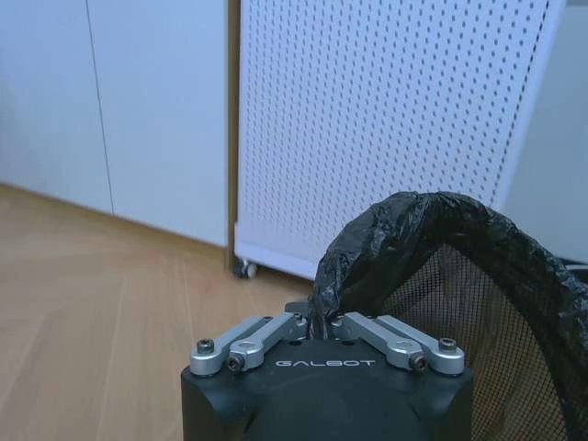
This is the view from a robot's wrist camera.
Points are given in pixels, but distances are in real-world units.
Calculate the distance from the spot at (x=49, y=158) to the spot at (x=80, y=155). About 0.143 m.
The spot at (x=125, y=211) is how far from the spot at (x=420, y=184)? About 0.821 m.
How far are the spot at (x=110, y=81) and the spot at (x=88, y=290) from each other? About 0.526 m.
